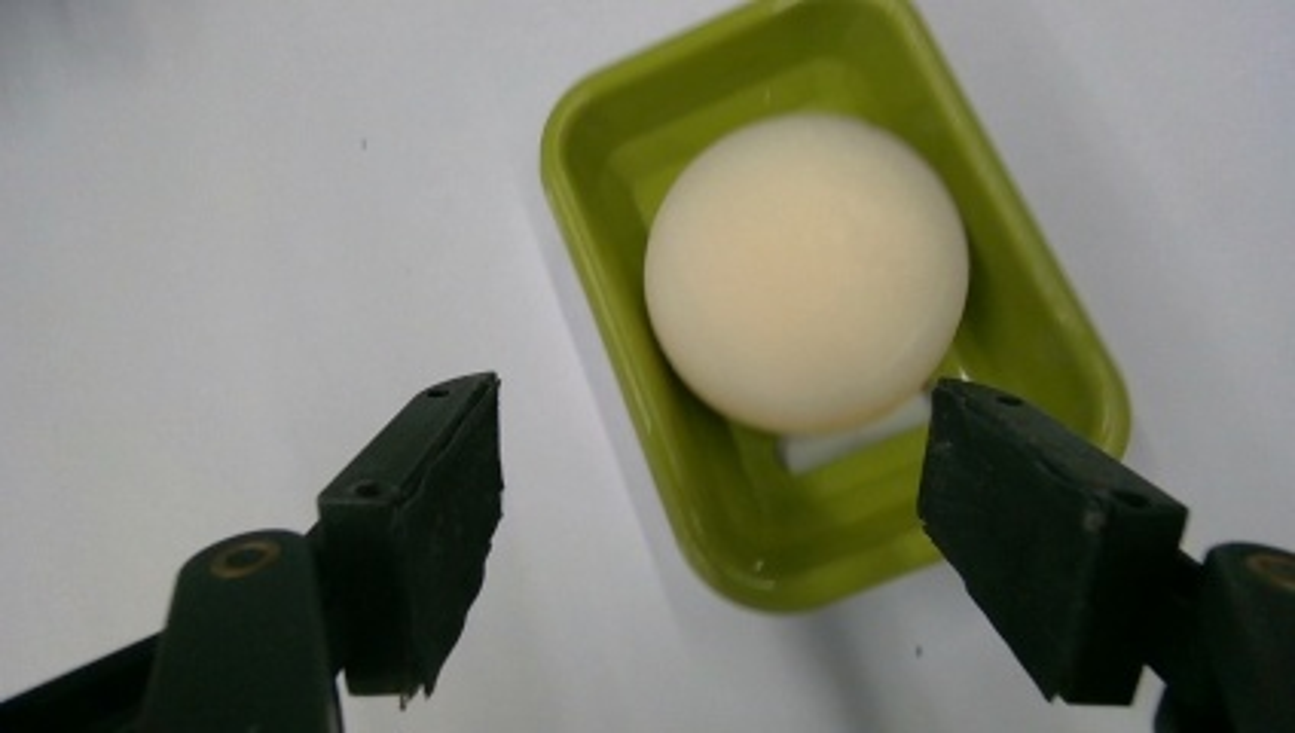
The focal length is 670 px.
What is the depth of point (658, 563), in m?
0.168
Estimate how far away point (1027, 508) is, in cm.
7.5
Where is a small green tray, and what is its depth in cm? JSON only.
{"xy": [1033, 300], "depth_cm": 13.3}
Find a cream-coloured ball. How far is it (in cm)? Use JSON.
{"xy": [810, 273], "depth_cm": 12.8}
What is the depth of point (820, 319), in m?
0.127
